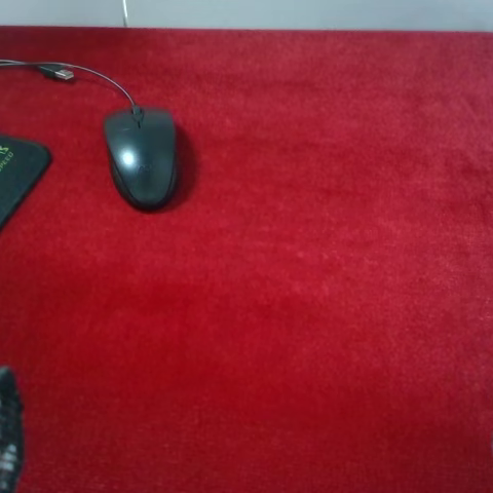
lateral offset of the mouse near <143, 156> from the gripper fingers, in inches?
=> 2.6 in to the left.
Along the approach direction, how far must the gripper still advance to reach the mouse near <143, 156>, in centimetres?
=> Approximately 36.7 cm.
